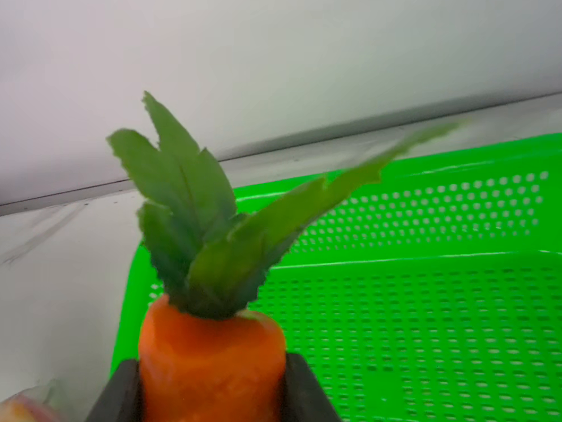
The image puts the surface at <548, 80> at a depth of 37.5 centimeters.
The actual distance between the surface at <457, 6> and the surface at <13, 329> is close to 58.7 centimeters.
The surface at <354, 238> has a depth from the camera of 35.4 centimeters.
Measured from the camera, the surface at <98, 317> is 43.4 centimeters away.
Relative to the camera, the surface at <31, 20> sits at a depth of 29.2 centimeters.
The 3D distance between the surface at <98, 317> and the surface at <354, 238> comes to 30.3 centimeters.
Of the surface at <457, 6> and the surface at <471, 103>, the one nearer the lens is the surface at <457, 6>.
